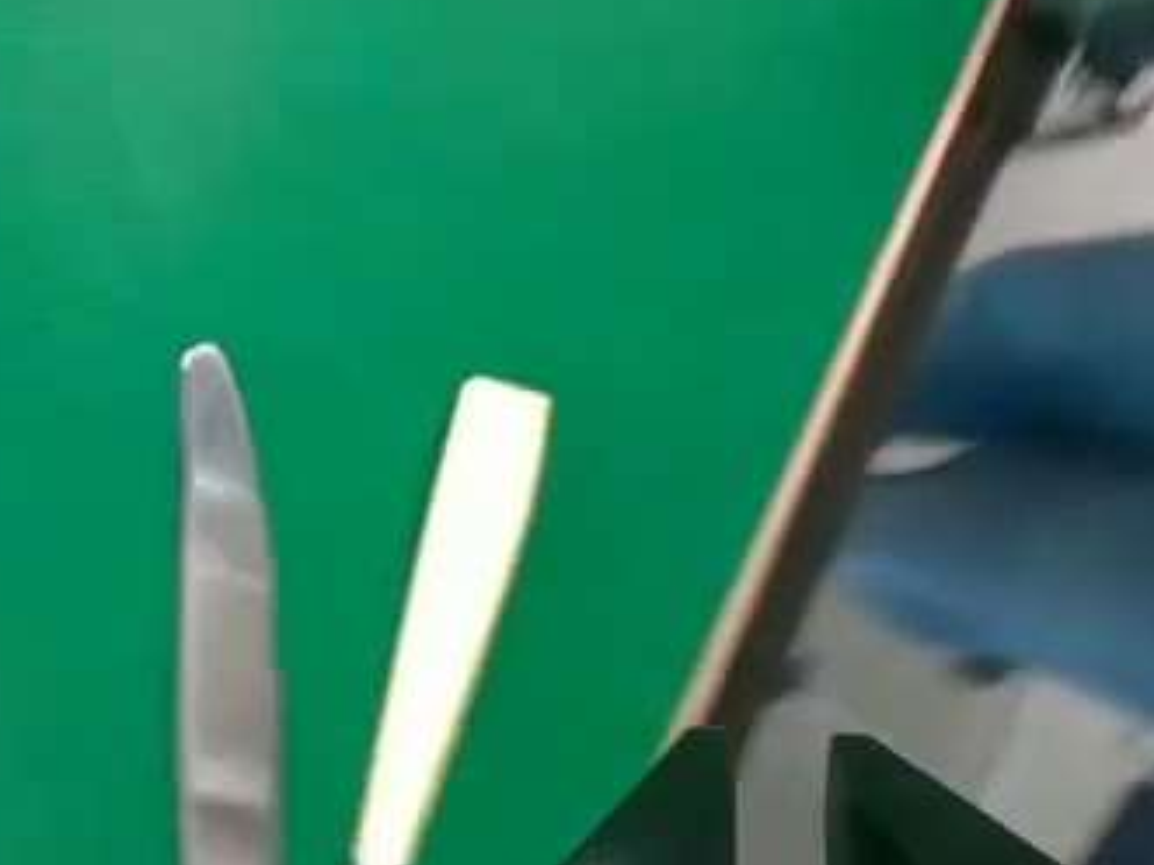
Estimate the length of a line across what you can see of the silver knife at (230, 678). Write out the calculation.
True span ≈ 1.9 cm
Opposite edges: (179, 678), (277, 678)
Span in pixels = 277 − 179 = 98 px
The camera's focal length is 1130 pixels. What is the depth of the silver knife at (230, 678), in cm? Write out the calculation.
Distance from the camera = focal length × true span / span in pixels = 1130 × 1.9 / 98 = 21.9 cm
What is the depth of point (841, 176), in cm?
28.2
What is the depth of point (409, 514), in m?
0.244
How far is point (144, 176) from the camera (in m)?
0.200
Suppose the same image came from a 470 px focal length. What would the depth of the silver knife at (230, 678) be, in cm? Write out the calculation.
Distance from the camera = focal length × true span / span in pixels = 470 × 1.9 / 98 = 9.1 cm
